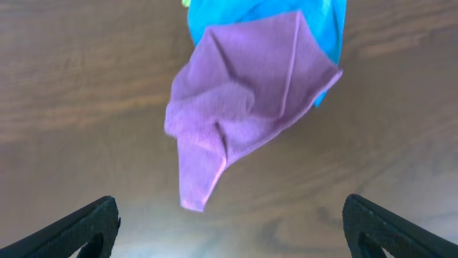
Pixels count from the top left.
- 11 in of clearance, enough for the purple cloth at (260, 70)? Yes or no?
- yes
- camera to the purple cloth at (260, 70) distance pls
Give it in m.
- That's 0.308 m.
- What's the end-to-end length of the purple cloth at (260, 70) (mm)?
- close to 225 mm
